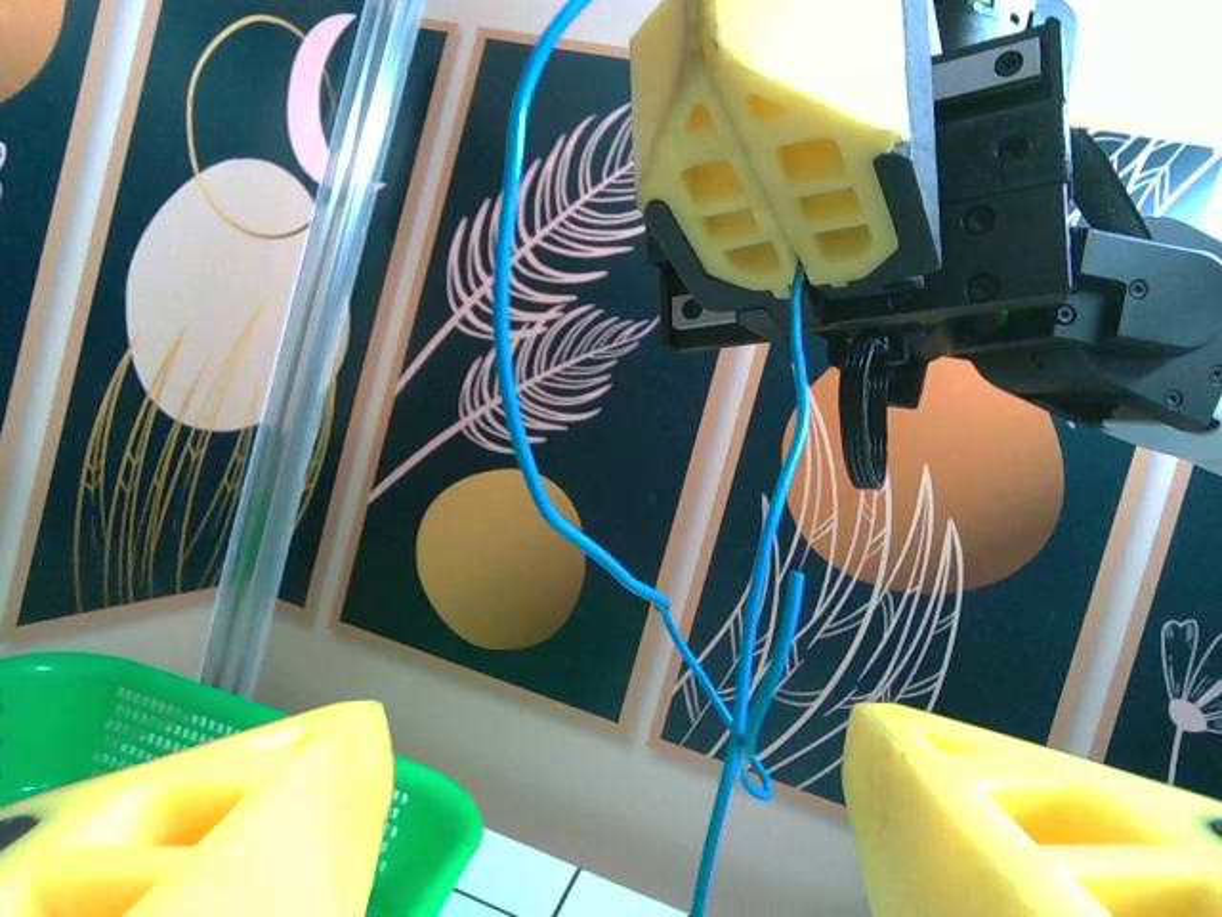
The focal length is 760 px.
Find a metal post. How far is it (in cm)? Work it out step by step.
Location: (252, 564)
Edge pixels: (283, 336), (332, 348)
Size in pixels = √((332 - 283)² + (348 - 336)²) = 50 px
Real size ≈ 4.8 cm
Depth = focal length · real size / size in pixels = 760 · 4.8 / 50 = 73.0 cm
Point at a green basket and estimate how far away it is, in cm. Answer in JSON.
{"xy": [83, 715], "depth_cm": 56.6}
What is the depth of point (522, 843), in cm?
72.7
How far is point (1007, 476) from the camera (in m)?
0.633
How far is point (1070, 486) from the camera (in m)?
0.622
